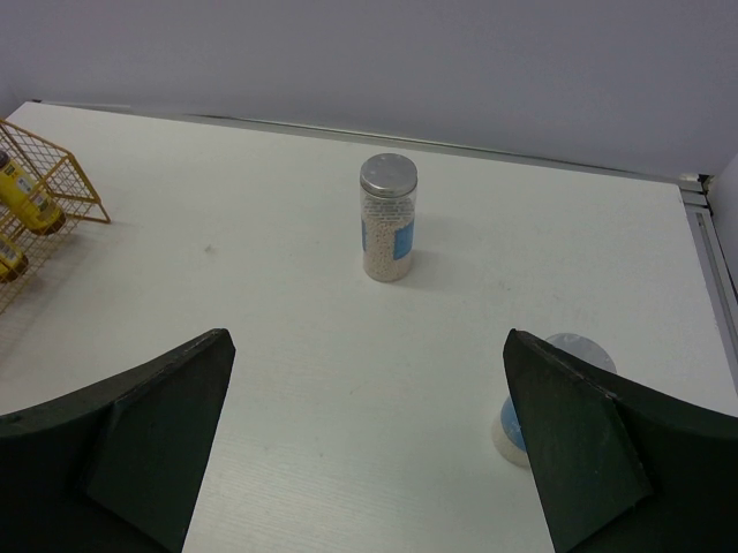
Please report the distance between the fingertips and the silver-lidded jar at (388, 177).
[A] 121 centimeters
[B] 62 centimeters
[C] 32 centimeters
C
